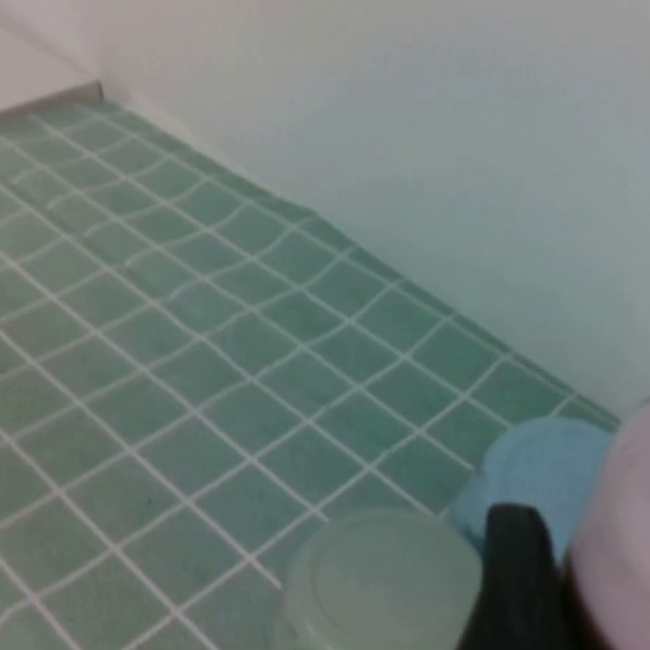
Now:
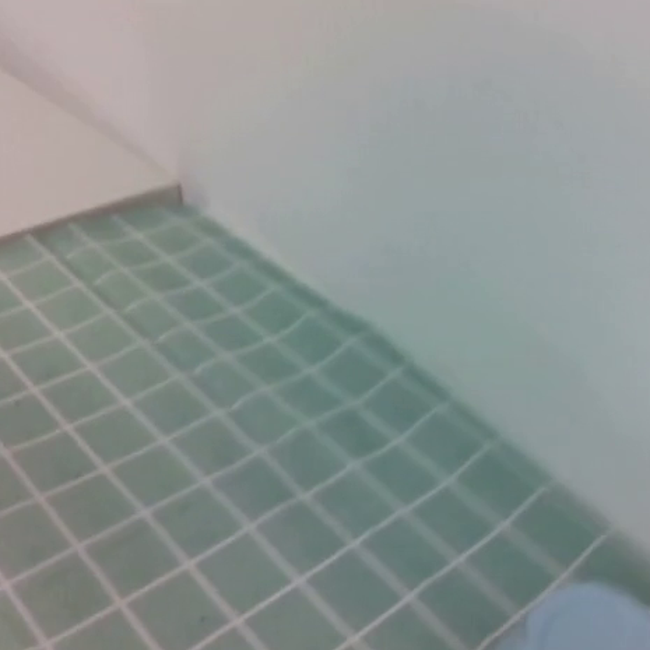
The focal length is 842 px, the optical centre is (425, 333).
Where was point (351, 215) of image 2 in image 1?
[281, 81]
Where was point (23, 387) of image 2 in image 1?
out of view
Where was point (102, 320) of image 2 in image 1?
[22, 219]
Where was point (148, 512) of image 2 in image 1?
[83, 402]
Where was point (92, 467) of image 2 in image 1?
[20, 362]
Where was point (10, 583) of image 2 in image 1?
out of view
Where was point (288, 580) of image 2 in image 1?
[240, 459]
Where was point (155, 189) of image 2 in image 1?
[72, 86]
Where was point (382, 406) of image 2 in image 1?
[330, 288]
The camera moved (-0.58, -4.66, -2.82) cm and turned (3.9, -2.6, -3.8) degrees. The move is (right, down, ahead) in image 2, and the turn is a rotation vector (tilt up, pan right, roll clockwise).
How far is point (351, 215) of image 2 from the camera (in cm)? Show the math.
Same point in image 1: (281, 81)
Lens distortion: small
With the camera's turn undone = (281, 81) rotated by (-3.9, 2.6, 3.8) degrees = (337, 136)
Shift in y = 136 - 215 = -79 px
Pixels from centre = 136 - 333 = -197 px
Depth = (focal length * move down - pixels from centre * move ahead) / shift = (842 * (-4.66) - (-197) * (-2.82)) / (-79) = (-3923.72 - 555.54) / (-79) = -4479.26 / (-79) = 56.7 cm
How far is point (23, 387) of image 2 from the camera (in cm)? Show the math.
Same point in image 1: out of view, so can't triangulate
Estimated depth ≈ 56.6 cm
